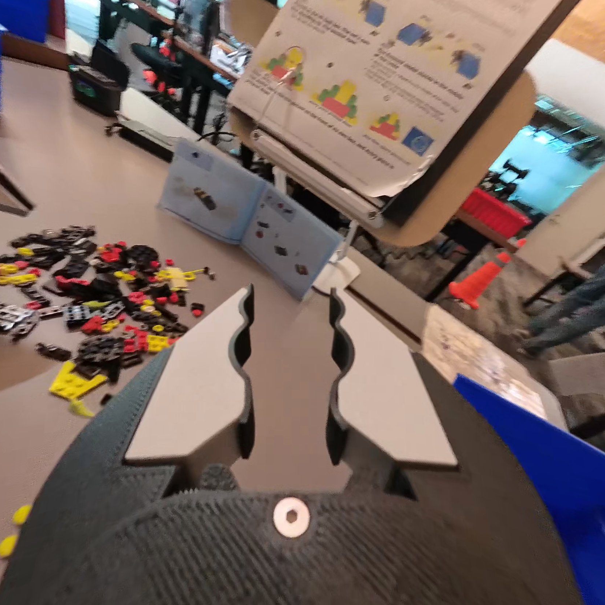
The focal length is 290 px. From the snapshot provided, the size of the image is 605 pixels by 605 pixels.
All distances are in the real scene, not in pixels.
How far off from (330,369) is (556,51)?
6.659 metres

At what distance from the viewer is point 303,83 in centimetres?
39.5

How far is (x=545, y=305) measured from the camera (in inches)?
170.59

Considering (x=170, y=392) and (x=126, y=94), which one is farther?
(x=126, y=94)

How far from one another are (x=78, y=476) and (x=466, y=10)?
1.766 feet

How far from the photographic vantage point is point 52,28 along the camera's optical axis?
70.8cm

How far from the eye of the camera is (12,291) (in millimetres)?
237

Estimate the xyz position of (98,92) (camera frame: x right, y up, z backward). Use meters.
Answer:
(-0.385, 0.391, -0.558)

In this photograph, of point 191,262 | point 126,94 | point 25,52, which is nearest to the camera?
point 191,262

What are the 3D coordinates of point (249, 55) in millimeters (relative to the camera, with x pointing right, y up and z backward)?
(-401, 1810, -2248)

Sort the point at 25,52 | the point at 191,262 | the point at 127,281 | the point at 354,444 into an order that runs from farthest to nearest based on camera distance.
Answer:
the point at 25,52
the point at 191,262
the point at 127,281
the point at 354,444

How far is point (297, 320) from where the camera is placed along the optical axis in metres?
0.382

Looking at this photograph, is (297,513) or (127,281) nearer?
(297,513)

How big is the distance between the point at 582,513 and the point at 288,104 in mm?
568

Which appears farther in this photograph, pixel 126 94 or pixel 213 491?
pixel 126 94

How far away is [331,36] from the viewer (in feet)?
1.277

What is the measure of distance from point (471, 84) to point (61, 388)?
50.2 centimetres

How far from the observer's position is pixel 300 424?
0.269 metres

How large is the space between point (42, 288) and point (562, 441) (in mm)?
482

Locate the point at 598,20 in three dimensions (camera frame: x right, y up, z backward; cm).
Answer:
(378.8, 358.4, -406.8)

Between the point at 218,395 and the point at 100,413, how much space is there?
2.8cm

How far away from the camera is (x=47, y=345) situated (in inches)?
8.57

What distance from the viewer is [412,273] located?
2898mm
